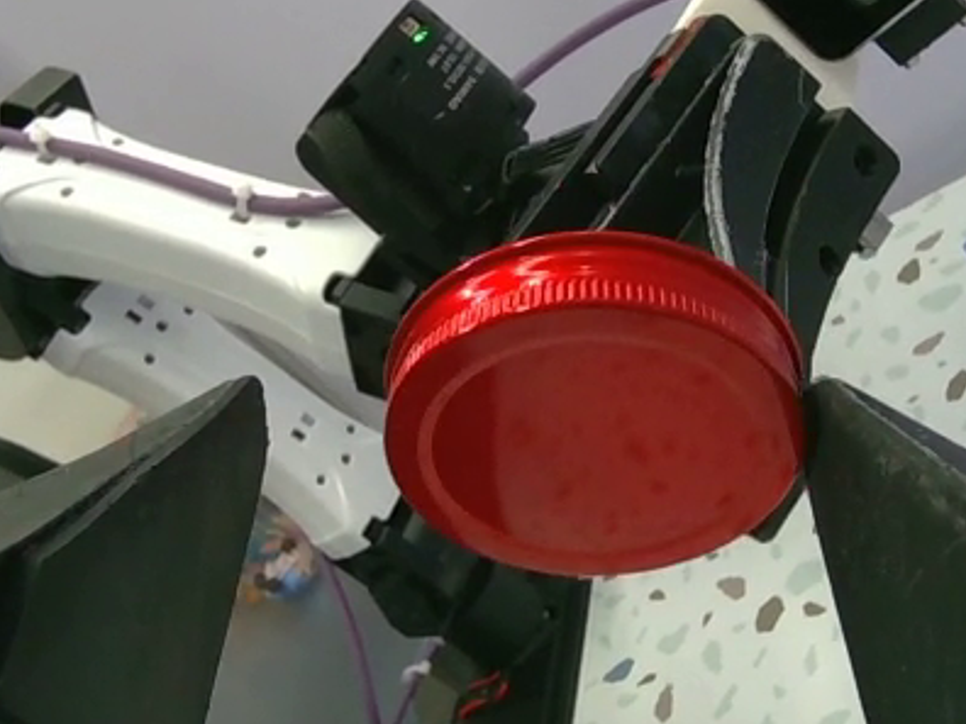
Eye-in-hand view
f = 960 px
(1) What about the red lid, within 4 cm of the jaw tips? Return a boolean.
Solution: true
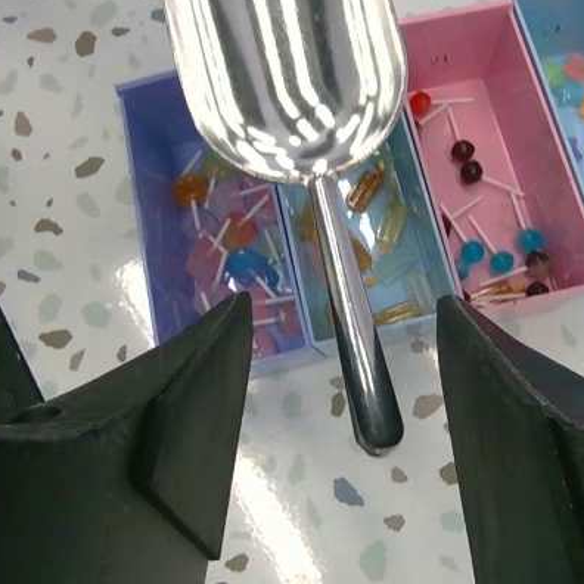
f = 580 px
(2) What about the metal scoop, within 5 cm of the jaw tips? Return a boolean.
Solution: false
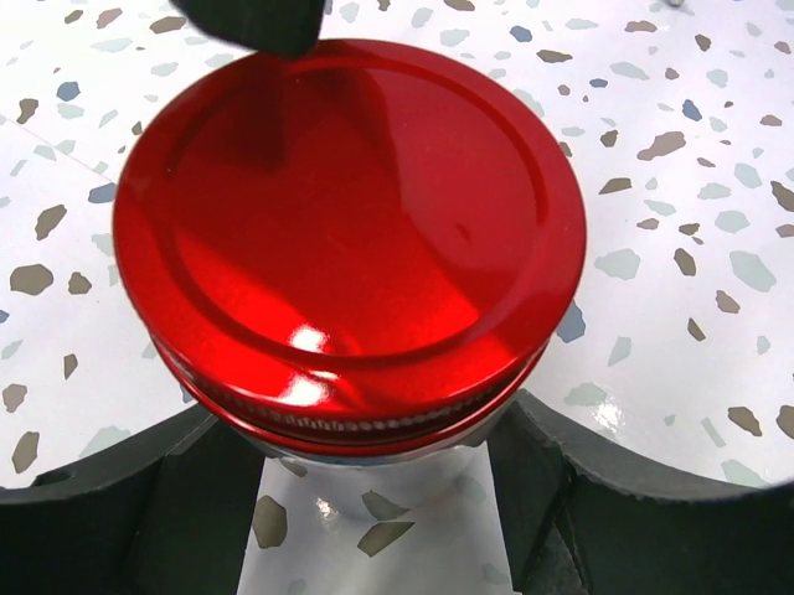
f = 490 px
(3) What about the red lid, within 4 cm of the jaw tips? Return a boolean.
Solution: false
